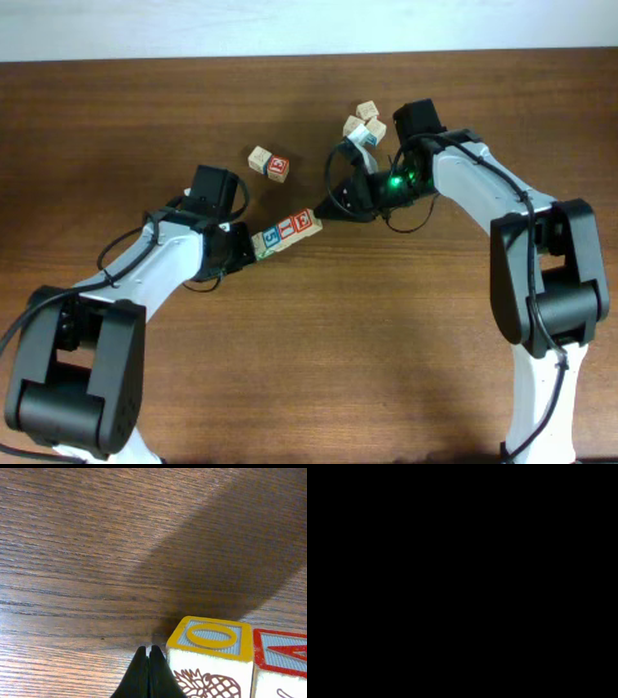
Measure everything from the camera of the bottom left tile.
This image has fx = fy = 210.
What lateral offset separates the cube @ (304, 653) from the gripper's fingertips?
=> Right 6 centimetres.
